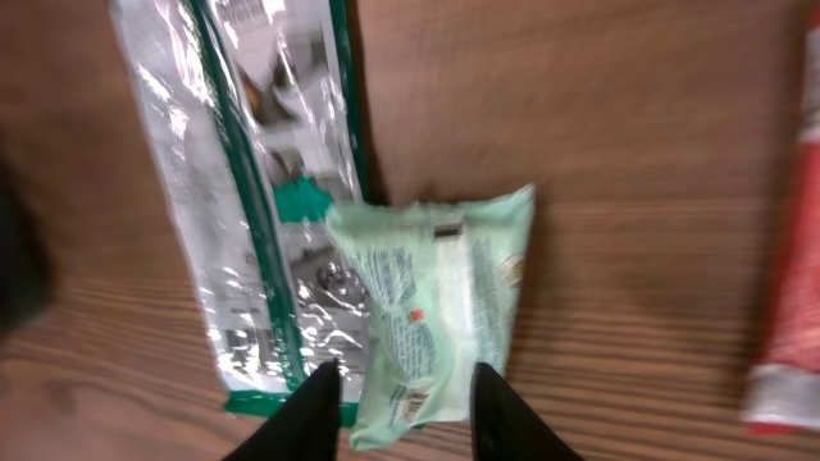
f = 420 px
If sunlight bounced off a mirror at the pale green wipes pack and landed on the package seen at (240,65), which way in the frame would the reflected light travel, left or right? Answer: left
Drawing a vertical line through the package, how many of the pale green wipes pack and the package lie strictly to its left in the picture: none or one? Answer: none
